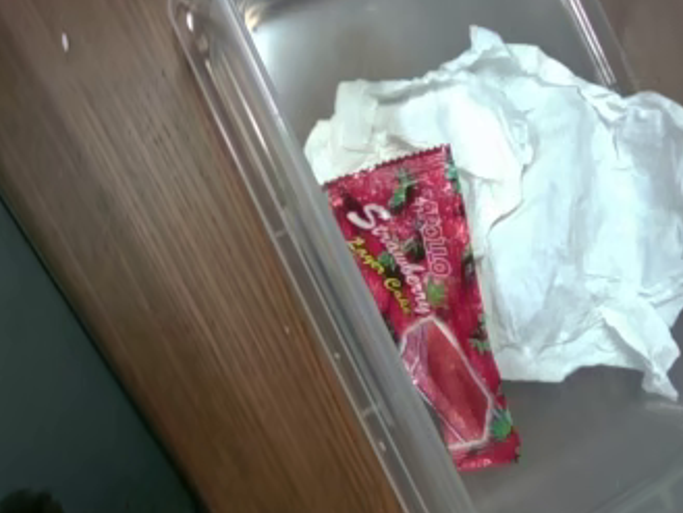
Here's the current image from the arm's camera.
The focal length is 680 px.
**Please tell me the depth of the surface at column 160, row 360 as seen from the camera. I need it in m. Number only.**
0.286

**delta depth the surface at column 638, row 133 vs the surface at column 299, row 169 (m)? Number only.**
0.106

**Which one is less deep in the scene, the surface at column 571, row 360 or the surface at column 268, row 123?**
surface at column 268, row 123

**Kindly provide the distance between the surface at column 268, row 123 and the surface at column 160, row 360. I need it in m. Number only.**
0.133

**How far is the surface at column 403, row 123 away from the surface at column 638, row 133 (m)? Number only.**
0.109

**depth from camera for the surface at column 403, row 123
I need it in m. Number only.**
0.290

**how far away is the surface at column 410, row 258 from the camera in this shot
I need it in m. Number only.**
0.273

